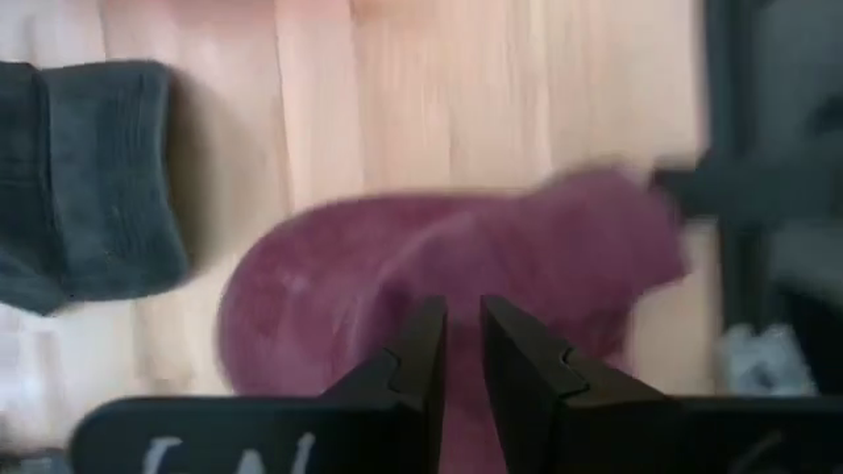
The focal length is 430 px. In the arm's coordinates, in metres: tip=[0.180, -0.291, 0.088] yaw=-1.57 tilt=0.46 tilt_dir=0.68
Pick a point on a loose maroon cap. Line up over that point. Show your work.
Loose maroon cap: at (435, 265)
Where the gripper would land: (510, 279)
Offset right in the picture ≈ -0.022 m
Offset up in the picture ≈ 0.010 m
Picture right, in the arm's axes = (cos(yaw), sin(yaw)) = (cos(-1.57), sin(-1.57)) = (0.001, -1.000)
Picture up, in the arm's axes = (-sin(yaw), cos(yaw)) = (1.000, 0.001)
Move = offset right · picture right + offset up · picture up = -0.022 · (0.001, -1.000) + 0.010 · (1.000, 0.001) = (0.010, 0.022) m
Goal = tip + move = (0.180, -0.291) + (0.010, 0.022) = (0.190, -0.269) m
Distance to move = √(0.010² + 0.022²) = 0.024 m
Lined up before the move (within 0.02 m)? 0.024 ≥ 0.02, so no
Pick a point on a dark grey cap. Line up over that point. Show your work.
Dark grey cap: at (86, 198)
Where the gripper would land: (510, 279)
Offset right in the picture ≈ -0.231 m
Offset up in the picture ≈ 0.045 m
Picture right, in the arm's axes = (cos(yaw), sin(yaw)) = (cos(-1.57), sin(-1.57)) = (0.001, -1.000)
Picture up, in the arm's axes = (-sin(yaw), cos(yaw)) = (1.000, 0.001)
Move = offset right · picture right + offset up · picture up = -0.231 · (0.001, -1.000) + 0.045 · (1.000, 0.001) = (0.045, 0.231) m
Goal = tip + move = (0.180, -0.291) + (0.045, 0.231) = (0.225, -0.060) m
Distance to move = √(0.045² + 0.231²) = 0.235 m
Lined up before the move (within 0.02 m)? 0.235 ≥ 0.02, so no
